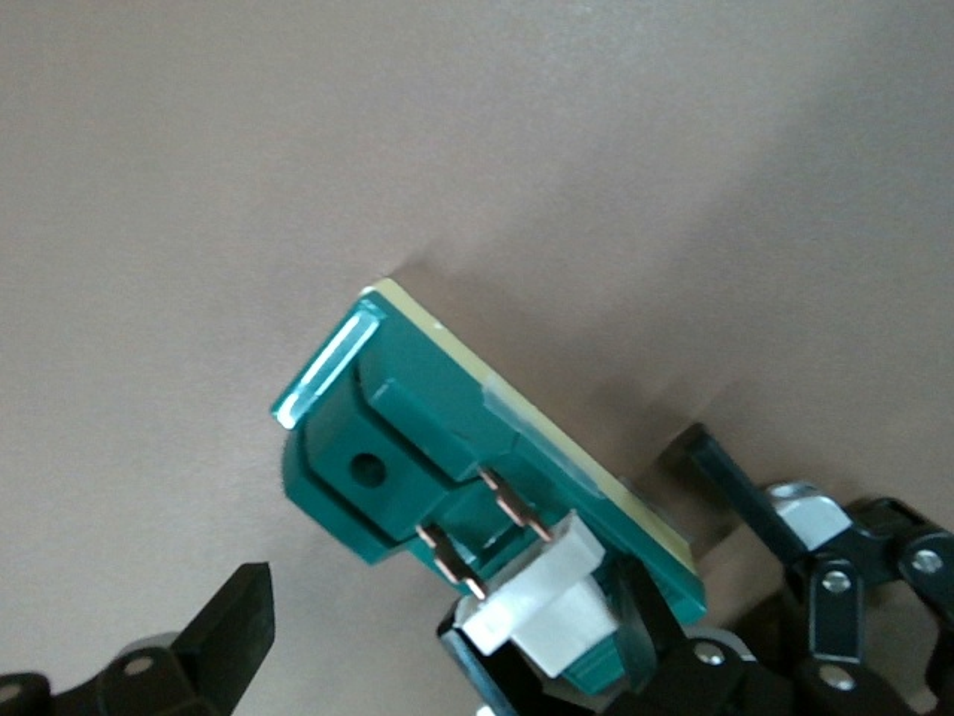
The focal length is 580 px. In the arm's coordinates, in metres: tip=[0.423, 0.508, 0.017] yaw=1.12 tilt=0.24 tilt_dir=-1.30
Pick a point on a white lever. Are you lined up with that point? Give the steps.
White lever: at (559, 603)
Spot straight below the gripper: (456, 533)
Error right in the picture ≈ 0.034 m
Error up in the picture ≈ 0.011 m (measured in the arm's xy plane; from this camera angle, the point appears below the landing spot)
Picture right, in the arm's axes = (cos(yaw), sin(yaw)) = (cos(1.12), sin(1.12)) = (0.436, 0.900)
Picture up, in the arm's axes = (-sin(yaw), cos(yaw)) = (-0.900, 0.436)
Move = error right * picture right + error up * picture up = 0.034 * (0.436, 0.900) + 0.011 * (-0.900, 0.436) = (0.005, 0.035) m
Target = tip + move = (0.423, 0.508) + (0.005, 0.035) = (0.428, 0.543) m
Length of the move = sqrt(0.005^2 + 0.035^2) = 0.035 m
Lined up (within 0.02 m)? 0.035 >= 0.02, so no
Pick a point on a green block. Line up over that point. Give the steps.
Green block: at (404, 433)
Spot straight below the gripper: (456, 533)
Error right in the picture ≈ -0.001 m
Error up in the picture ≈ 0.053 m
Picture right, in the arm's axes = (cos(yaw), sin(yaw)) = (cos(1.12), sin(1.12)) = (0.436, 0.900)
Picture up, in the arm's axes = (-sin(yaw), cos(yaw)) = (-0.900, 0.436)
Move = error right * picture right + error up * picture up = -0.001 * (0.436, 0.900) + 0.053 * (-0.900, 0.436) = (-0.048, 0.022) m
Target = tip + move = (0.423, 0.508) + (-0.048, 0.022) = (0.375, 0.530) m
Length of the move = sqrt((-0.048)^2 + 0.022^2) = 0.053 m
Lined up before the move (within 0.02 m)? 0.053 >= 0.02, so no
